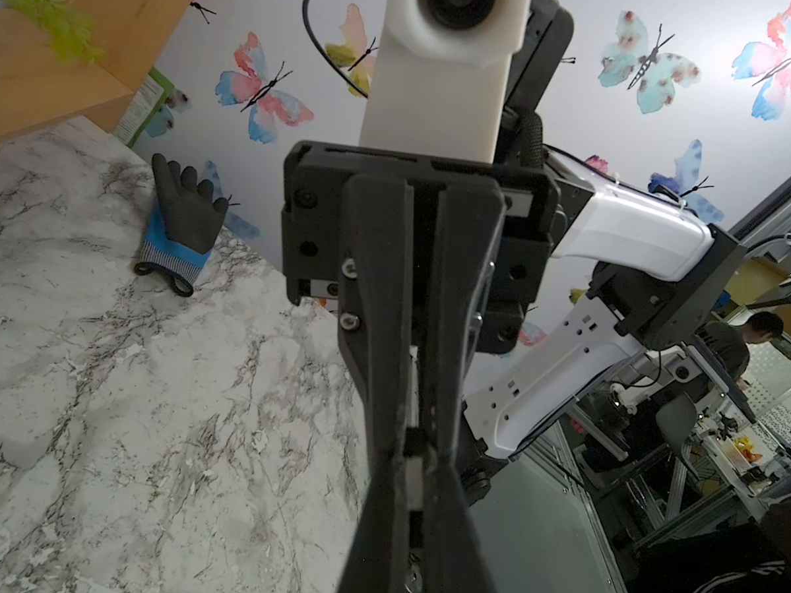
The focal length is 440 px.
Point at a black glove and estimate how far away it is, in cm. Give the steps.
Location: (190, 206)
Edges: (157, 193), (223, 222)
Apparent size = sqrt((223 - 157)^2 + (222 - 193)^2) = 72 px
Physical size ≈ 9.7 cm
Depth = focal length * physical size / apparent size = 440 * 9.7 / 72 = 59.3 cm
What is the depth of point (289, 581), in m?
0.396
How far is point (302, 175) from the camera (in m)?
0.135
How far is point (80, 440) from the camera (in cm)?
35.3
